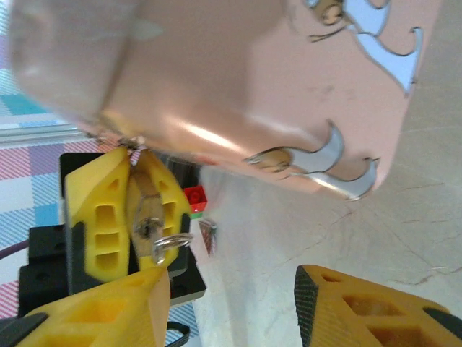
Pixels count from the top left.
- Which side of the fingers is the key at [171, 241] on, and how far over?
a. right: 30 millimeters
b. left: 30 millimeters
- b
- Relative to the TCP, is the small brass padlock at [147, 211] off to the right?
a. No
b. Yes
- a
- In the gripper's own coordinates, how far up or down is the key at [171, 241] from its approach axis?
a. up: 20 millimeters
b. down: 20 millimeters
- b
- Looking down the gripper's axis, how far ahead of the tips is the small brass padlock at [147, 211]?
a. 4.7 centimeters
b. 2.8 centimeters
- b
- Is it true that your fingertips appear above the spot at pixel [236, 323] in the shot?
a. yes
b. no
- a
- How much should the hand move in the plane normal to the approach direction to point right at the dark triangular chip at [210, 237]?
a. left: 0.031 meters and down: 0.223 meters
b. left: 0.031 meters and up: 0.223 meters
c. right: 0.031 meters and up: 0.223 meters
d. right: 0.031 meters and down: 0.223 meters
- a
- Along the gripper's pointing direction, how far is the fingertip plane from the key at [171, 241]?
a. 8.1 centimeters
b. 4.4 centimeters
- b
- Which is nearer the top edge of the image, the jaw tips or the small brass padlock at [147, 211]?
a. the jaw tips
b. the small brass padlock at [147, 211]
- b
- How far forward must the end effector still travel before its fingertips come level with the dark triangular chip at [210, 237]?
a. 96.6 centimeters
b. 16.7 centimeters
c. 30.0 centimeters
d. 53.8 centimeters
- c
